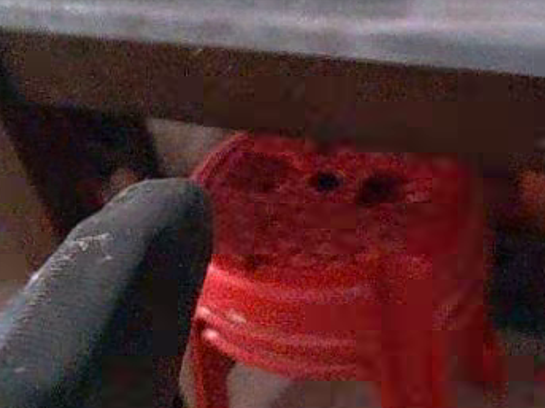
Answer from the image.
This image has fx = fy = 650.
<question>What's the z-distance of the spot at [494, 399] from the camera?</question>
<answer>76.9 cm</answer>
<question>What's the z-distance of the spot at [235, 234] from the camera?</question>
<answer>56.0 cm</answer>
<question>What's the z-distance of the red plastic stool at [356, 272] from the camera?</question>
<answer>50.2 cm</answer>
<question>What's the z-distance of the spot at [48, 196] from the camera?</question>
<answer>54.1 cm</answer>
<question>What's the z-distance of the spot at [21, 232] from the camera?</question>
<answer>58.1 cm</answer>
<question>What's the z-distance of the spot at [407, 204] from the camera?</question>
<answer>55.2 cm</answer>
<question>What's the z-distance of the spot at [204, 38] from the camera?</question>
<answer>31.7 cm</answer>
